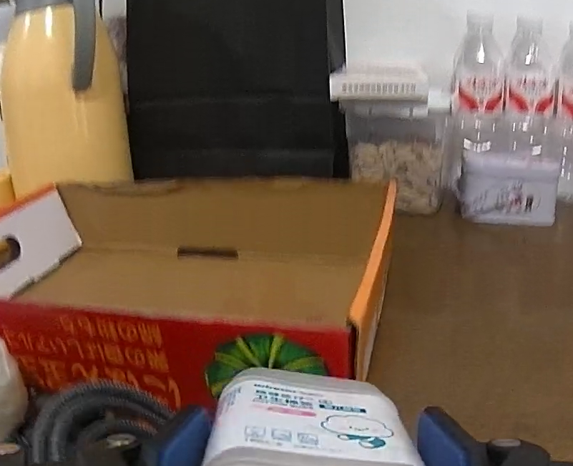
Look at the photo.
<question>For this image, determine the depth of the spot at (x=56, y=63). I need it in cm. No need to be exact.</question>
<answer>The distance from the camera to the spot at (x=56, y=63) is 48 cm.</answer>
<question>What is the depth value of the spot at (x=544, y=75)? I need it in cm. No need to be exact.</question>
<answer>The camera sees the spot at (x=544, y=75) at a depth of 56 cm.</answer>
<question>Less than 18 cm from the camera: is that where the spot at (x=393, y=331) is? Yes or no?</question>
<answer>no</answer>
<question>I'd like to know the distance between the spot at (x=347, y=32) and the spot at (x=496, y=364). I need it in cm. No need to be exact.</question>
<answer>As the crow flies, the spot at (x=347, y=32) to the spot at (x=496, y=364) is 48 cm.</answer>
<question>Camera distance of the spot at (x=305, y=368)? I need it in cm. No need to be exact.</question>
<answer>In this image, the depth of the spot at (x=305, y=368) is roughly 22 cm.</answer>
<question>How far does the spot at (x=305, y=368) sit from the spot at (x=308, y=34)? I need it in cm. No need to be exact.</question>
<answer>Measured in 3D, the distance from the spot at (x=308, y=34) to the spot at (x=305, y=368) is 42 cm.</answer>
